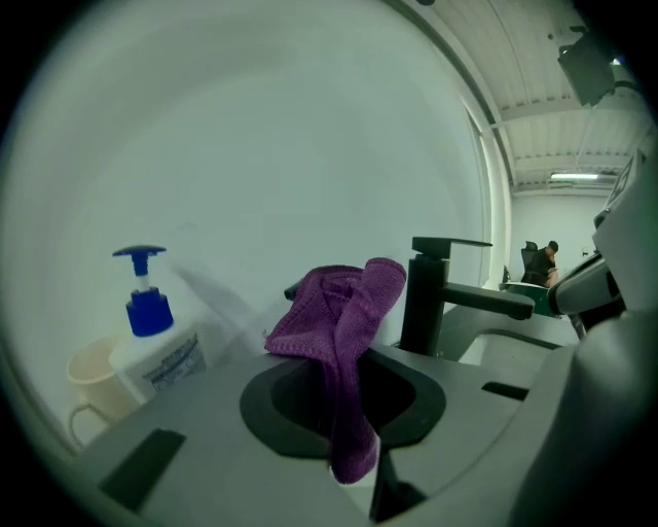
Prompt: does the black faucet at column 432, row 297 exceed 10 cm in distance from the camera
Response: Yes

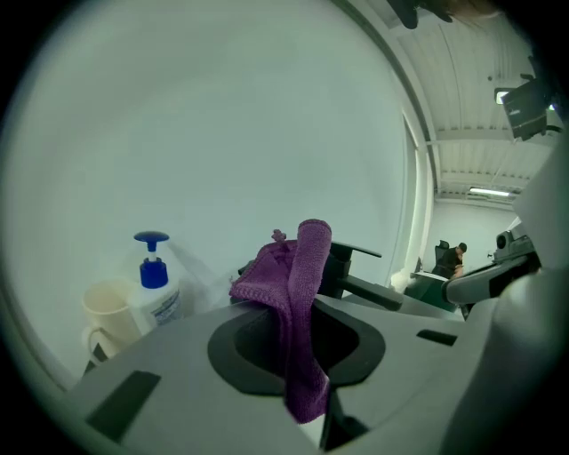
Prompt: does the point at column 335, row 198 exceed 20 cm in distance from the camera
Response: Yes

